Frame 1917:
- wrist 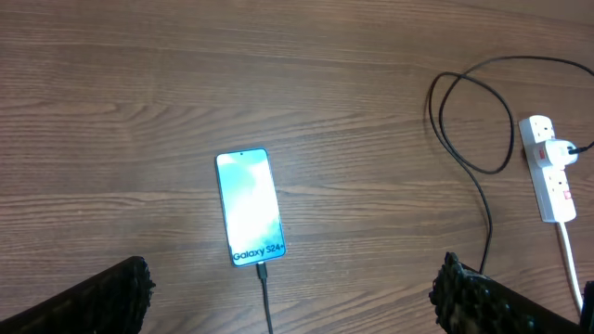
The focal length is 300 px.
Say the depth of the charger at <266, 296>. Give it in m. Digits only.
0.410
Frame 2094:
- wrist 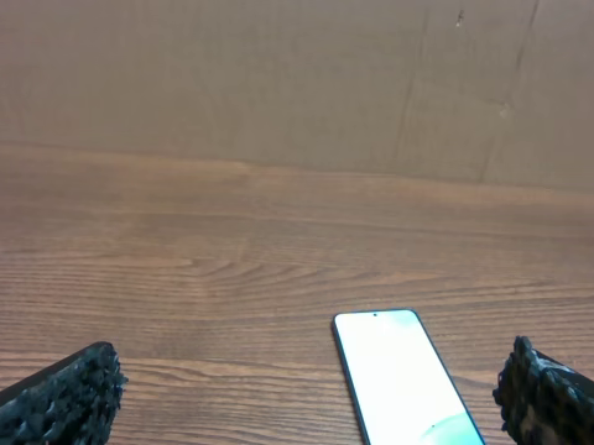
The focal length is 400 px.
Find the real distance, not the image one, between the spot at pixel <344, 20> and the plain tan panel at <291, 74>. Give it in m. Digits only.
0.100
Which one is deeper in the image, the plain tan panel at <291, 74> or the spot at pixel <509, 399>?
plain tan panel at <291, 74>
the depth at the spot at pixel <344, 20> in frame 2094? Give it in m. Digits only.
0.527
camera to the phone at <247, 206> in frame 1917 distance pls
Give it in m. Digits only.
0.422
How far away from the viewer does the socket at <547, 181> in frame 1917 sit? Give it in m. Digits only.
0.561
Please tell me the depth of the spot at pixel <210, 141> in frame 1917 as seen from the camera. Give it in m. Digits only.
0.435
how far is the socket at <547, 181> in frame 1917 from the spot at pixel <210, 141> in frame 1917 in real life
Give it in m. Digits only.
0.613
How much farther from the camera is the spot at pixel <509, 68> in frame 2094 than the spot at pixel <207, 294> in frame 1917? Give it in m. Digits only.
0.159
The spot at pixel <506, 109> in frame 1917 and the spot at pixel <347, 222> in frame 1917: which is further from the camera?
spot at pixel <506, 109> in frame 1917
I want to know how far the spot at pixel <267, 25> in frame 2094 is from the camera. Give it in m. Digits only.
0.532
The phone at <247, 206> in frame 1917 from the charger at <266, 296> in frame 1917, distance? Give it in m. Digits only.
0.126
